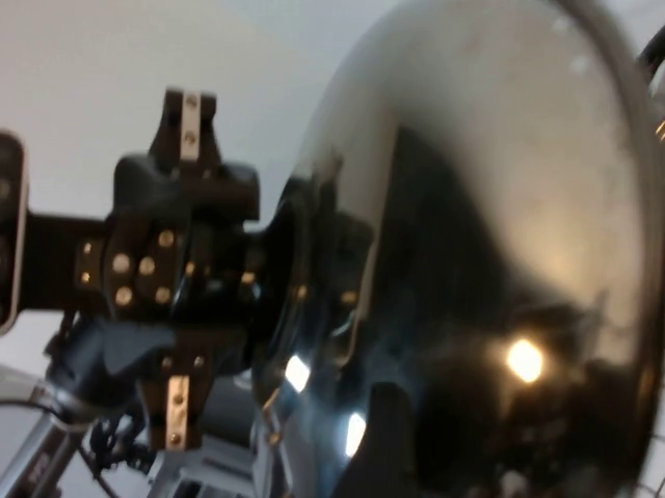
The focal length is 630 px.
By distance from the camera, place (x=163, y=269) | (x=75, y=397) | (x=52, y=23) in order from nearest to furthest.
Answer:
(x=163, y=269) < (x=75, y=397) < (x=52, y=23)

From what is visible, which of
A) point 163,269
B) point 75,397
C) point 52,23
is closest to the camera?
point 163,269

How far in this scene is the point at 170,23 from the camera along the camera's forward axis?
2.429 feet

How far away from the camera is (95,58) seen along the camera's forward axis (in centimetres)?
74.4

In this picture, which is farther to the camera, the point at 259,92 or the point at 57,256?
the point at 259,92

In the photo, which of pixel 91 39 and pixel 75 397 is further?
pixel 91 39

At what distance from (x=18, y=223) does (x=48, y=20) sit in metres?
0.560

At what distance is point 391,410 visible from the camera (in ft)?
0.333

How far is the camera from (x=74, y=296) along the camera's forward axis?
26.4 centimetres

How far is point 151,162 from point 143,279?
1.94 inches

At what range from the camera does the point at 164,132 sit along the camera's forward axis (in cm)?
26.5

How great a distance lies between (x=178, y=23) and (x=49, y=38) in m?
0.147

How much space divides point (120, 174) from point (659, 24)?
2.452 ft

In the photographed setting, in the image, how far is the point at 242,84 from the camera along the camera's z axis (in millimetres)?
780

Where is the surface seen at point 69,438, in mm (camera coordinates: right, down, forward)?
(-169, 113, 410)

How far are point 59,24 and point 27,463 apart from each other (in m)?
0.525

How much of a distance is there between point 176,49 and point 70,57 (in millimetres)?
121

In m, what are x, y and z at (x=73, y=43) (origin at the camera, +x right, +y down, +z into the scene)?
(-0.297, -0.254, 0.734)

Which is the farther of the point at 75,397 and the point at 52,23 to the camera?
the point at 52,23

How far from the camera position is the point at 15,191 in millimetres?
266

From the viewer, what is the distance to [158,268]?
25.0 centimetres

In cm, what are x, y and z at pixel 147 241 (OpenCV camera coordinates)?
(-7.2, -0.9, 24.9)

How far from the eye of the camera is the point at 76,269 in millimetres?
262
